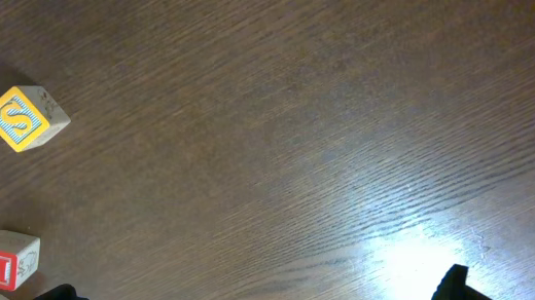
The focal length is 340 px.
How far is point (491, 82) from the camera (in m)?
0.245
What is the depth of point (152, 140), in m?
0.244
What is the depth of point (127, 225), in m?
0.261
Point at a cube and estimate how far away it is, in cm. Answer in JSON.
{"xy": [26, 117], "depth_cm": 20.5}
